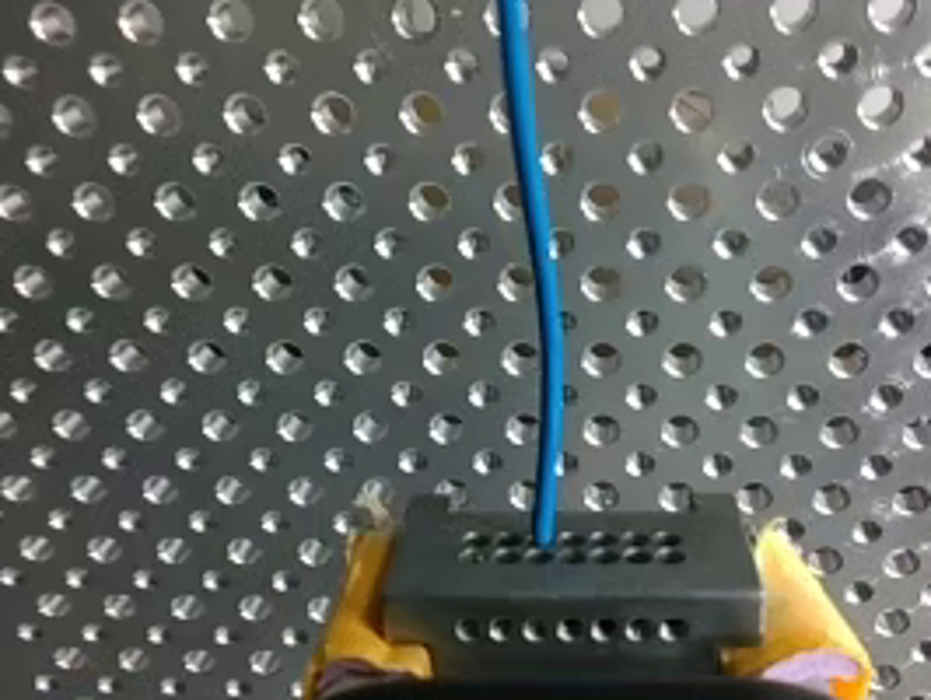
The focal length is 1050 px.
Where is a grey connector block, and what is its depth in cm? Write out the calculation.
Position in the image: (617, 603)
Edge pixels: (386, 589), (757, 584)
Span in the image = √((757 - 386)² + (589 - 584)²) = 371 px
True span ≈ 4.1 cm
Distance from the camera = focal length × true span / span in the image = 1050 × 4.1 / 371 = 11.6 cm
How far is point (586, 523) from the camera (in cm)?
12.5
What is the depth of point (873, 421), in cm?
26.6
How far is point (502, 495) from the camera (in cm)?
28.3
